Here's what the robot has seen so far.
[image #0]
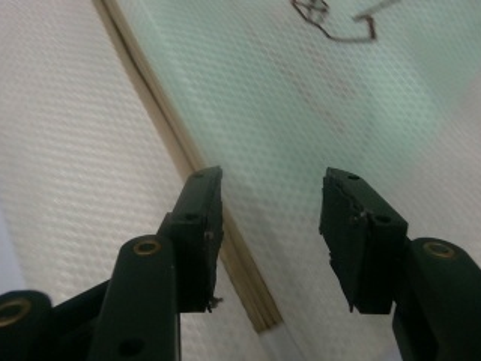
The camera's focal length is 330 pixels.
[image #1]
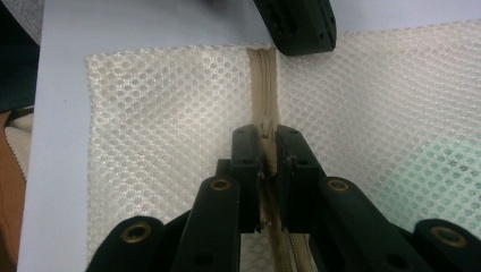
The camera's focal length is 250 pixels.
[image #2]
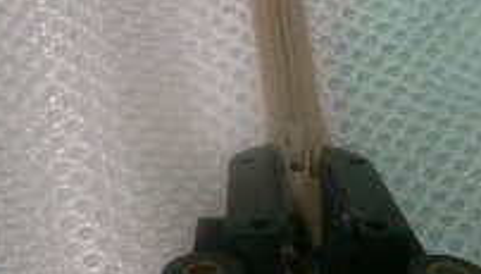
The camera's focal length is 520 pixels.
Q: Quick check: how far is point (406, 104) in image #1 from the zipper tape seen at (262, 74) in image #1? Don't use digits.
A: seventy-seven millimetres
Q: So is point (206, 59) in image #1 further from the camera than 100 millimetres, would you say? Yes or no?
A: yes
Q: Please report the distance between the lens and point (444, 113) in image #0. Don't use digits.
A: one hundred seventy-two millimetres
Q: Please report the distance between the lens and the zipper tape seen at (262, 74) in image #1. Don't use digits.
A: one hundred thirteen millimetres
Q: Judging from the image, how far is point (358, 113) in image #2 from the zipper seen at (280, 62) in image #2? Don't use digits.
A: twenty-one millimetres
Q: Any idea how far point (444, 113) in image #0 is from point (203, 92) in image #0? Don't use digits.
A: one hundred twenty-seven millimetres
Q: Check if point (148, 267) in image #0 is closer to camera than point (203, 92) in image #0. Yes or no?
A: yes
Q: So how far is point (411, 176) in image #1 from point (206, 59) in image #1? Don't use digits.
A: one hundred fifteen millimetres
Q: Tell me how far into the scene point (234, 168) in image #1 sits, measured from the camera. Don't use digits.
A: seventy-four millimetres
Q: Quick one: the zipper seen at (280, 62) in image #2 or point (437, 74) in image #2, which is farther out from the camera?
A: point (437, 74) in image #2
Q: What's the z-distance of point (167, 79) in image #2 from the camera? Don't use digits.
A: one hundred fourteen millimetres
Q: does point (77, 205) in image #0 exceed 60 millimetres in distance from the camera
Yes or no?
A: yes
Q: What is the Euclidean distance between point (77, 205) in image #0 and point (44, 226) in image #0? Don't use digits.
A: seventeen millimetres
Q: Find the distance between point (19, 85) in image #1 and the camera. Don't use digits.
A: two hundred fifty-nine millimetres
